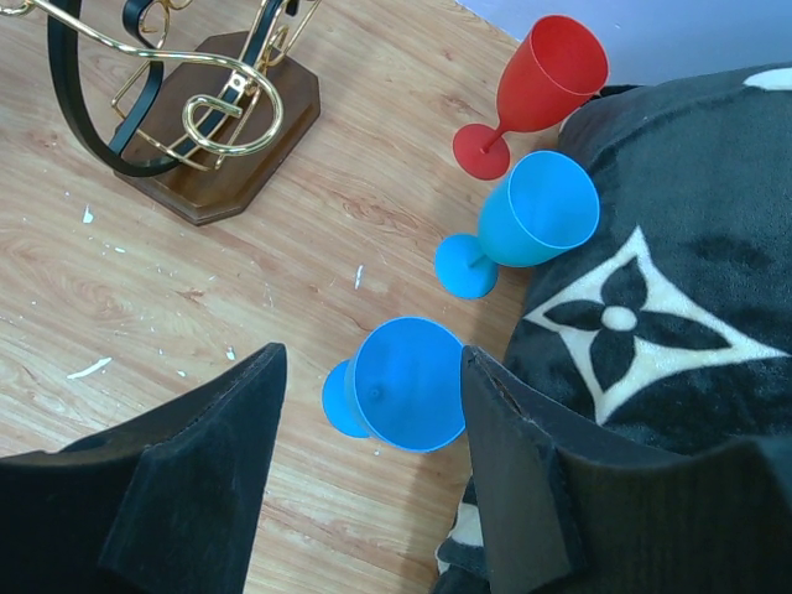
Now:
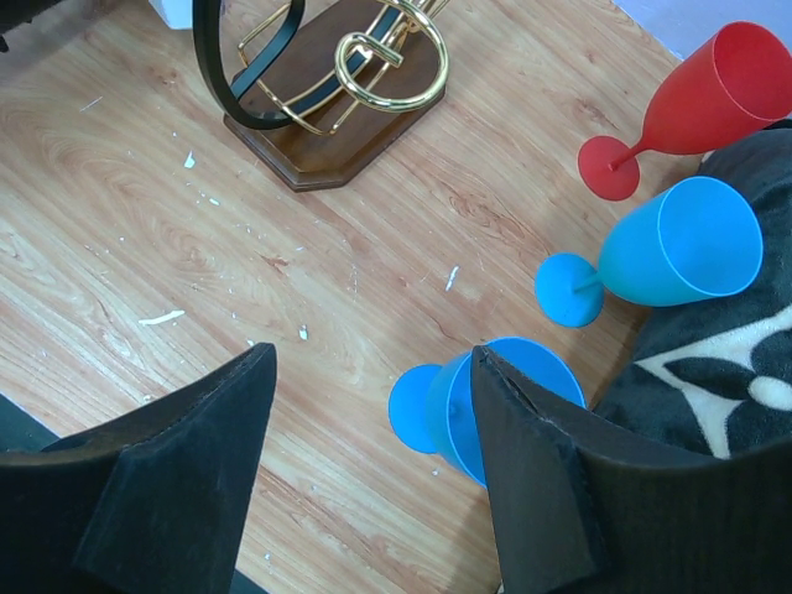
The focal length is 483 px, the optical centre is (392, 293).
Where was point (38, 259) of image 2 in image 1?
out of view
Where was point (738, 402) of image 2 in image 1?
[596, 332]
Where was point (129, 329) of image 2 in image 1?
[59, 386]
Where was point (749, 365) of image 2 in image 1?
[600, 300]
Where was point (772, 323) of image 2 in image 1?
[614, 262]
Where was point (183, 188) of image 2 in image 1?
[86, 243]
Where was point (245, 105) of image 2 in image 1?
[129, 157]
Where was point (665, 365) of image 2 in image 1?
[544, 314]
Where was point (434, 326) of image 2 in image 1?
[351, 322]
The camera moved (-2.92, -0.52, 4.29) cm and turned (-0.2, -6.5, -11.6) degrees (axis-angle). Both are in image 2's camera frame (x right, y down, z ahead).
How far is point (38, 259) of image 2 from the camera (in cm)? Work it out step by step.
Same point in image 1: out of view, so can't triangulate
Depth by eye ≈ 37.0 cm
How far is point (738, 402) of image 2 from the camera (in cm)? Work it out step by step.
Same point in image 1: (596, 332)
Lens distortion: small
Without the rotation = (596, 332) rotated by (0.2, 6.5, 11.6) degrees = (651, 381)
Shift in x = 651 - 738 = -87 px
Pixels from centre = 651 - 392 = 259 px
Depth = (focal length · move right - pixels from centre · move ahead) / shift = (483 · (-2.92) - 259 · 4.29) / (-87) = (-1410.36 - 1111.11) / (-87) = -2521.47 / (-87) = 29.0 cm
